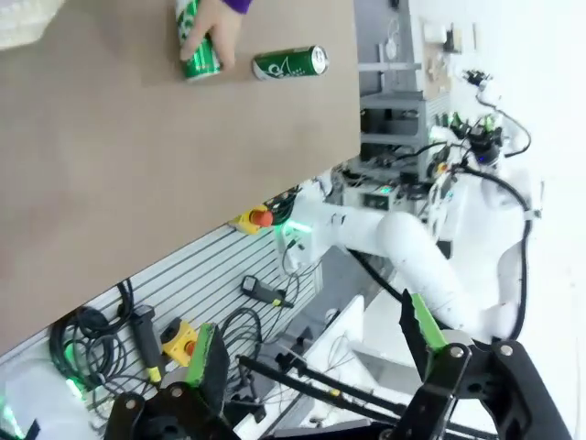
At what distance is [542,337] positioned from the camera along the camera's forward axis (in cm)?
253.8

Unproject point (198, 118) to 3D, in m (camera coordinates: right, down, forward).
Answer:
(-0.159, -0.184, 0.484)

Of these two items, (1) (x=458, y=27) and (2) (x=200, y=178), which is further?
(1) (x=458, y=27)

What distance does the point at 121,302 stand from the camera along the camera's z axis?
56.9 cm

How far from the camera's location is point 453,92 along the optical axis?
3.354 meters

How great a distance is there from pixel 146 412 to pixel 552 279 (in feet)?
14.529

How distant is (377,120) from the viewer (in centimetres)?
281.4

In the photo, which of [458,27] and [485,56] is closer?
[458,27]

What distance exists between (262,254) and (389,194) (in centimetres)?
223.3

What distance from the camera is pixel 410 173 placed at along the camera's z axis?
8.478 ft

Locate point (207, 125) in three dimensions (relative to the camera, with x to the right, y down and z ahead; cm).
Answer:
(-14.9, -17.9, 50.3)

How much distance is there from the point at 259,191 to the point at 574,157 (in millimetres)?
3909

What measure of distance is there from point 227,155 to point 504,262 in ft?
2.344

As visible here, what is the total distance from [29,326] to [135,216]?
0.216 metres

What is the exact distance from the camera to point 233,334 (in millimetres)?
865

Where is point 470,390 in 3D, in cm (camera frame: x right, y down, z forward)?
(5.8, 5.3, 9.4)

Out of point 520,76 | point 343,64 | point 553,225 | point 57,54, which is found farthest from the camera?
point 553,225

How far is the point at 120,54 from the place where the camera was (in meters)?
0.347

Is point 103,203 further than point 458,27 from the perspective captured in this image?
No

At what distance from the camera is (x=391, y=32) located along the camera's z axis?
332.6 cm

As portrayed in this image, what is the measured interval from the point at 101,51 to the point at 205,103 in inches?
7.69

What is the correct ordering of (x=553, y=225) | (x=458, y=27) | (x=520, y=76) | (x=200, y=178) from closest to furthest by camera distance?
(x=200, y=178) < (x=458, y=27) < (x=520, y=76) < (x=553, y=225)

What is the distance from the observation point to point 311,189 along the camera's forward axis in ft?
3.331
